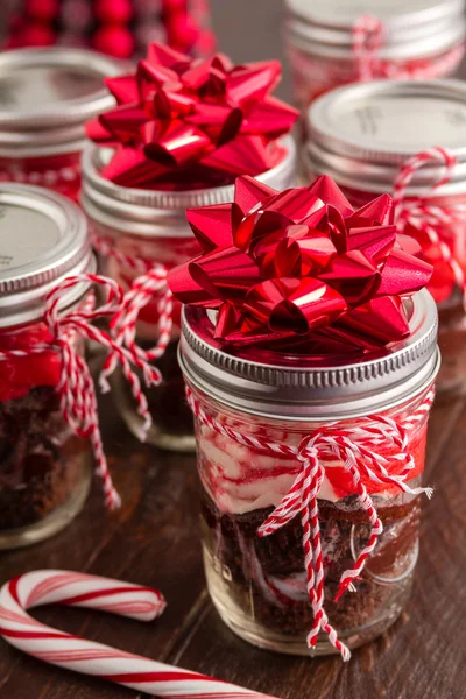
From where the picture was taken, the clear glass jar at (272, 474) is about 17.6 inches away.
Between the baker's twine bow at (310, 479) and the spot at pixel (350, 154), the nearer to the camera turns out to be the baker's twine bow at (310, 479).
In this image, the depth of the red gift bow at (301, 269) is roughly 16.8 inches.
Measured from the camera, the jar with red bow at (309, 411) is 16.9 inches away.
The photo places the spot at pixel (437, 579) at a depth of 20.2 inches.
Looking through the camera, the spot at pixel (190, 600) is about 20.0 inches away.
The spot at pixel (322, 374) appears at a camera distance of 16.8 inches.
